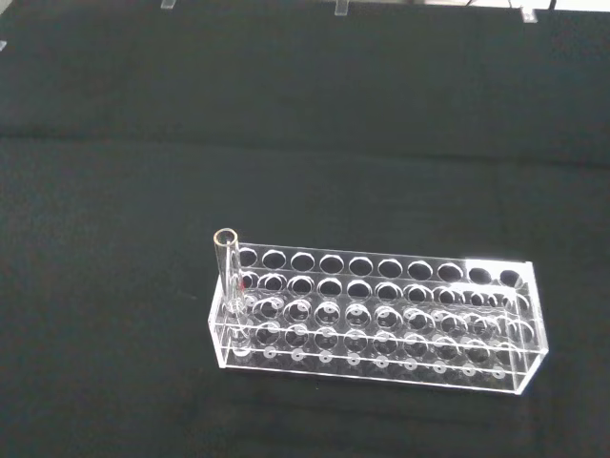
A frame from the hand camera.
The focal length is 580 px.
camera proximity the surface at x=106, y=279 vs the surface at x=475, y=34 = the surface at x=106, y=279
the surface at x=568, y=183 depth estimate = 63.5 centimeters
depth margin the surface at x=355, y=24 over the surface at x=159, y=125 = 14.2 centimeters
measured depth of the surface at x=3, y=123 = 70.8 centimeters
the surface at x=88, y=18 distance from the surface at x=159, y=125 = 28.3 centimeters
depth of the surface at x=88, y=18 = 86.3 centimeters
